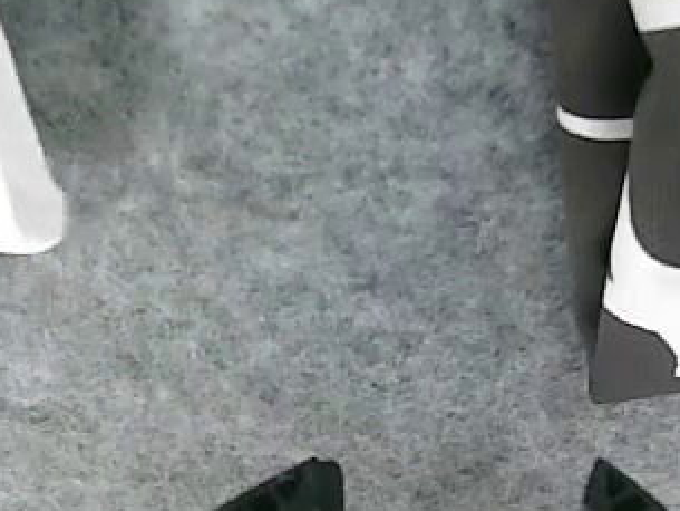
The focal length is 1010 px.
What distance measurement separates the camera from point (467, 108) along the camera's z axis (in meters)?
0.159

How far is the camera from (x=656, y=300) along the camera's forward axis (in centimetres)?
14.9

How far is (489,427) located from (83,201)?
0.271ft

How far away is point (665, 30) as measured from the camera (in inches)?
4.98

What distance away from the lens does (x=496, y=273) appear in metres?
0.171

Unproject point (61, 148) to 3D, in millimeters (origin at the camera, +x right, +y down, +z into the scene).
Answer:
(-45, -17, 168)

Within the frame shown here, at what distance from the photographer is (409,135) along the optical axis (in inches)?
6.37

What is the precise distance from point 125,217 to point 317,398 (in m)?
0.048

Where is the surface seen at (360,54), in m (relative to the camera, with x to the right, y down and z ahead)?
(0.003, -0.031, 0.157)

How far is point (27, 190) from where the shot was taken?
0.481 feet

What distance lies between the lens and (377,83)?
0.520ft

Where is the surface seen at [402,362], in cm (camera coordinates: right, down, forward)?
(1.1, 1.9, 18.1)

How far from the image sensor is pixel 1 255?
179 mm

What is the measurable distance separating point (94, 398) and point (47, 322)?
1.7cm

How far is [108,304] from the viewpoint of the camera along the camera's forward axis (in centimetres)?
18.1

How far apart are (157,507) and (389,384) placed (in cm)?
5.6

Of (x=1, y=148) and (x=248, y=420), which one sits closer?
(x=1, y=148)

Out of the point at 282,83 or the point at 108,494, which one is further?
the point at 108,494

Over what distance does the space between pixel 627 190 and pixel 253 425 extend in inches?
3.31

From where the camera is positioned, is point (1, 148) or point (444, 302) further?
point (444, 302)

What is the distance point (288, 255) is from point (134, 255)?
27 millimetres
